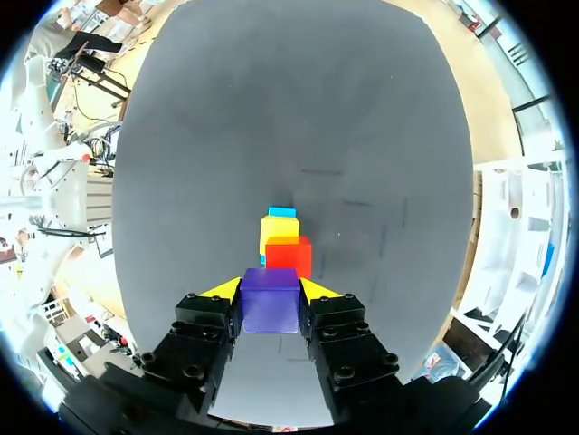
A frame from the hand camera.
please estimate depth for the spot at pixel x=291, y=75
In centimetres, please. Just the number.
22.8
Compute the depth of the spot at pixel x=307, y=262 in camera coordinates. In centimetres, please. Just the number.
12.3
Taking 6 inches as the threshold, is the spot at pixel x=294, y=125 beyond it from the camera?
yes
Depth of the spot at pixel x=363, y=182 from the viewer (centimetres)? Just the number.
23.0
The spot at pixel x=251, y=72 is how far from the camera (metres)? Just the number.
0.232
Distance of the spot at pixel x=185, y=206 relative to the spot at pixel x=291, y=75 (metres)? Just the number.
0.244
